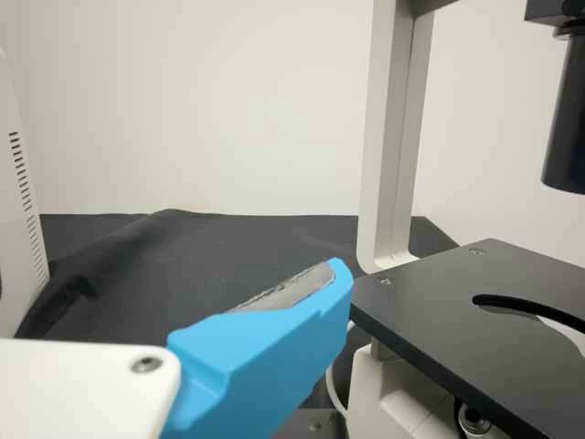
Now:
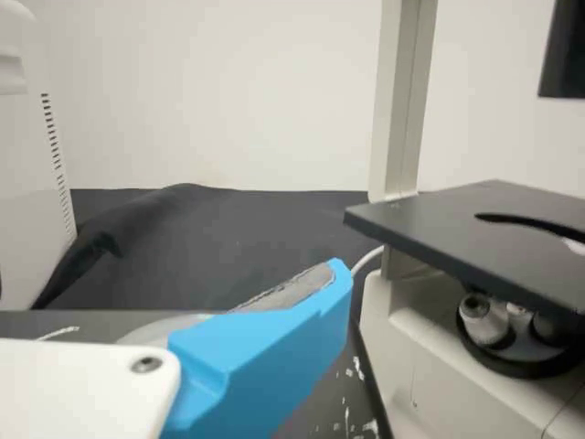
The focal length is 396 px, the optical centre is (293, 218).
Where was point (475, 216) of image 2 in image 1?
[473, 299]
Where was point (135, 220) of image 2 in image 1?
[114, 256]
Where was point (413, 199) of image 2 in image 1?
[405, 271]
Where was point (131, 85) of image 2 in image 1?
[111, 111]
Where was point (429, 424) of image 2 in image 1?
out of view
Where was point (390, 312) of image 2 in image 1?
[381, 395]
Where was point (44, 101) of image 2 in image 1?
[13, 141]
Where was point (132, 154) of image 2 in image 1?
[114, 180]
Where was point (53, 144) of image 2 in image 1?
[23, 182]
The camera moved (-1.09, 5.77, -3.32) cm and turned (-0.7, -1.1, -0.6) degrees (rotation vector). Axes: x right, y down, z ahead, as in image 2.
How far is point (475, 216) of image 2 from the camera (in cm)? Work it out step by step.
Match in image 1: (473, 299)
Lens distortion: small
Corrected for the turn = (473, 299) rotated by (0.7, 1.1, 0.6) degrees = (481, 297)
Shift in y = 297 - 216 = 81 px
Pixels from centre = 297 - 218 = 79 px
Depth = (focal length * move down - pixels from centre * move ahead) / shift = (396 * 5.77 - 79 * (-3.32)) / 81 = (2284.92 - (-262.28)) / 81 = 2547.2 / 81 = 31.4 cm
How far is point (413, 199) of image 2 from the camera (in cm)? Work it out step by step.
Match in image 1: (405, 271)
Lens distortion: small
Corrected for the turn = (405, 271) rotated by (0.7, 1.1, 0.6) degrees = (413, 268)
Shift in y = 268 - 199 = 69 px
Pixels from centre = 268 - 218 = 50 px
Depth = (focal length * move down - pixels from centre * move ahead) / shift = (396 * 5.77 - 50 * (-3.32)) / 69 = (2284.92 - (-166)) / 69 = 2450.92 / 69 = 35.5 cm
